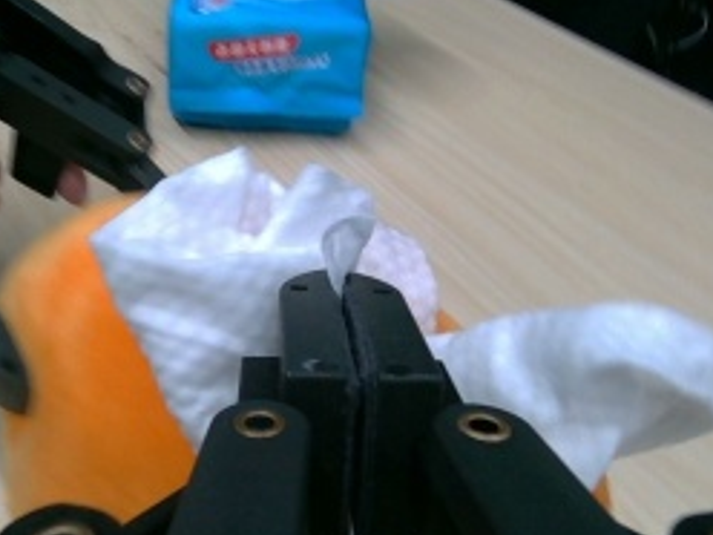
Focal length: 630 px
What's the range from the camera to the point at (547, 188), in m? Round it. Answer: 0.38
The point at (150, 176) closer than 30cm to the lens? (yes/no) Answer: yes
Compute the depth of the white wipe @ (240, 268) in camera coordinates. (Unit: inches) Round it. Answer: 4
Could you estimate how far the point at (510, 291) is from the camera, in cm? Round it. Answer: 32
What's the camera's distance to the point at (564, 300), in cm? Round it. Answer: 32
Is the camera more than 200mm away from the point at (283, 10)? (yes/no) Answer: yes
